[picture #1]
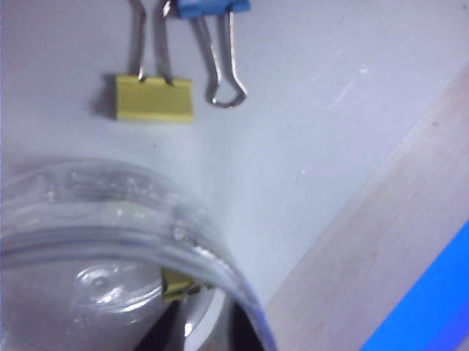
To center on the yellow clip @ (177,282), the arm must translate left.
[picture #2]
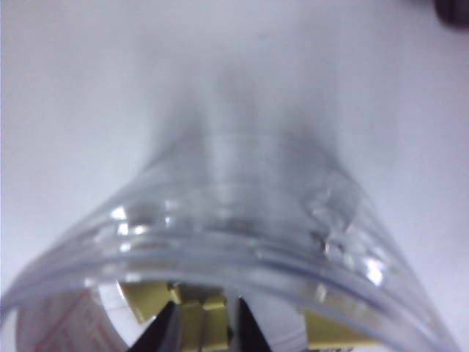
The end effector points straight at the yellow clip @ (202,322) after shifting 0.4 centimetres to the left and 1.8 centimetres down.
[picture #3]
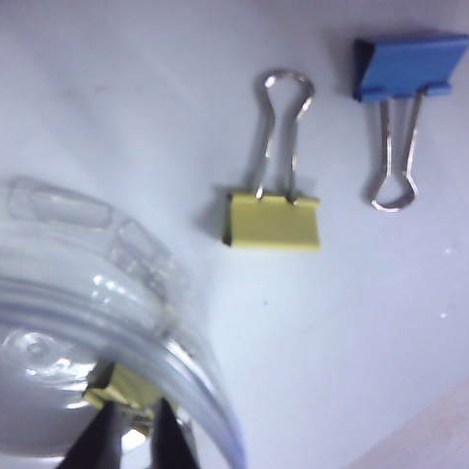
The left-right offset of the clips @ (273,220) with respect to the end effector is 3.4 centimetres to the right.
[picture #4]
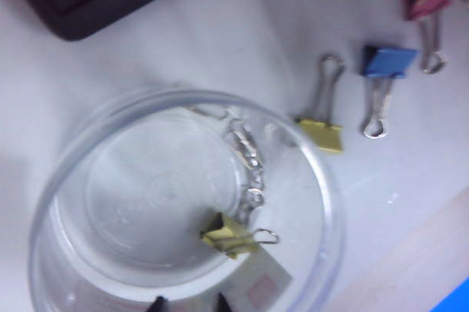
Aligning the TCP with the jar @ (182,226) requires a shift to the left.
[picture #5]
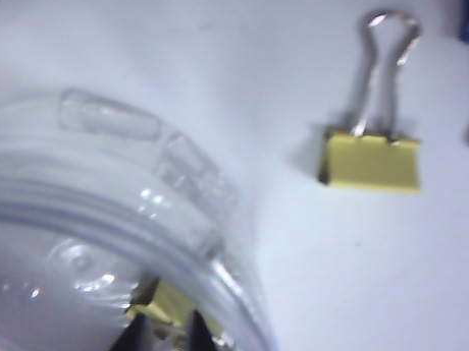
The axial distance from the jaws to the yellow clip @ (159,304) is 3.2 centimetres.
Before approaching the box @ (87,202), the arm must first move 2.8 centimetres to the left and 0.1 centimetres up.
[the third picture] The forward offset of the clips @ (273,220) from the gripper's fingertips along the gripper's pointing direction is 4.6 centimetres.
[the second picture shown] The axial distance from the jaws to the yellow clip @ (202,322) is 1.0 centimetres.
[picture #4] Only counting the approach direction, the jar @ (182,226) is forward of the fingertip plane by 7.3 centimetres.
